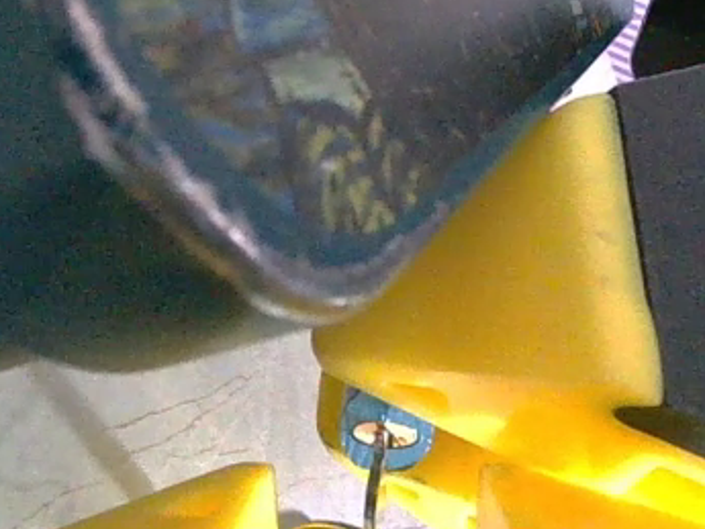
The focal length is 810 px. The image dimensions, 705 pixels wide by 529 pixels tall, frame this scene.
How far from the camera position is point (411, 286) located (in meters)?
0.08

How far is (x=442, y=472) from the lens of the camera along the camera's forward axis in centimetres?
10.5

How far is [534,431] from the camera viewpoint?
0.251 ft

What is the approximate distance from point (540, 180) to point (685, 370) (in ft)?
0.08

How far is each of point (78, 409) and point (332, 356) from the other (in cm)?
4.6

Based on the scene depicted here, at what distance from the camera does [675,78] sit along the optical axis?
3.12 inches

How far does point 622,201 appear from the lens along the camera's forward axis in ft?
0.24

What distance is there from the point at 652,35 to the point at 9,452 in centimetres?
14.3

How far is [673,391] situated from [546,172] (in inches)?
0.97

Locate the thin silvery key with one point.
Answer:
(377, 497)

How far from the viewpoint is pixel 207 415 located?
135mm

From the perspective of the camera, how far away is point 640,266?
6.9 cm

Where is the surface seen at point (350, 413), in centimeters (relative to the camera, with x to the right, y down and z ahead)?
(0.0, 1.9, 10.5)

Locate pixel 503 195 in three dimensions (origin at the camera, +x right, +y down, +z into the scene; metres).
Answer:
(0.015, -0.007, 0.080)

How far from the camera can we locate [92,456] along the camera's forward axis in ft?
0.37
